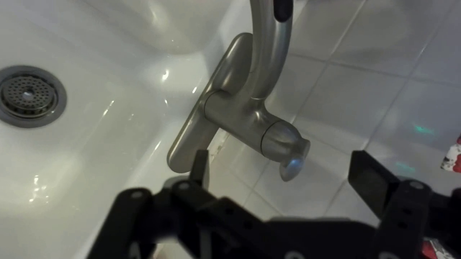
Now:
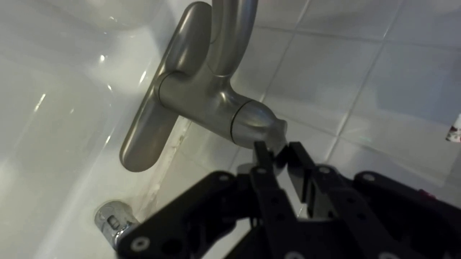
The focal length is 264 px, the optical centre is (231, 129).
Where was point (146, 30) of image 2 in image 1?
[200, 54]
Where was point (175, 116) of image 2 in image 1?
[216, 128]
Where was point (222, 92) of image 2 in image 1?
[256, 112]
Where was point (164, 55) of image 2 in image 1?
[212, 76]
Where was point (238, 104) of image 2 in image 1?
[269, 123]
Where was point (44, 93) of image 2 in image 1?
[112, 100]
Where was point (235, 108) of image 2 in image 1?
[266, 126]
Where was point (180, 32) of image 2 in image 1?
[227, 58]
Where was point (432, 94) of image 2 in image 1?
[449, 128]
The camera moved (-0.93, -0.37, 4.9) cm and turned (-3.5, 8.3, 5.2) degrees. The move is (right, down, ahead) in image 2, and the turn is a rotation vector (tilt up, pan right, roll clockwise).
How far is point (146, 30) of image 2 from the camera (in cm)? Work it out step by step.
In image 1: (200, 54)
Lens distortion: small
Corrected for the turn = (200, 54) rotated by (3.5, -8.3, -5.2) degrees = (151, 39)
Parallax in y = 39 - 30 = 9 px, too small to triangulate
Estimated depth ≈ 33.7 cm
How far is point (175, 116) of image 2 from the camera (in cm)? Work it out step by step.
In image 1: (216, 128)
Lens distortion: small
Corrected for the turn = (216, 128) rotated by (3.5, -8.3, -5.2) degrees = (176, 115)
Parallax in x = 176 - 175 = 1 px, too small to triangulate
Estimated depth ≈ 39.3 cm
